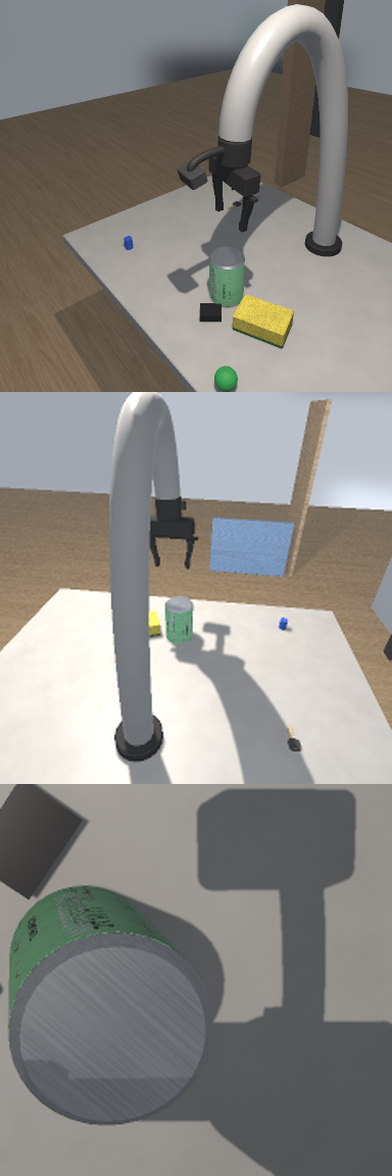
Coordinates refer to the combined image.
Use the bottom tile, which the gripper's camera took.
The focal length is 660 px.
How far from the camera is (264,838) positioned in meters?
0.340

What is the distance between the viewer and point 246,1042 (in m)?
0.372

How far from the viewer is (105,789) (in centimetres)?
31.2

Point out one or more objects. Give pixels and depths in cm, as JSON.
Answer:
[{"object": "block", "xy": [25, 839], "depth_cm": 29.2}, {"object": "can", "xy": [103, 1009], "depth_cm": 22.8}]

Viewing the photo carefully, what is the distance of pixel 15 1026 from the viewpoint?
0.733 feet
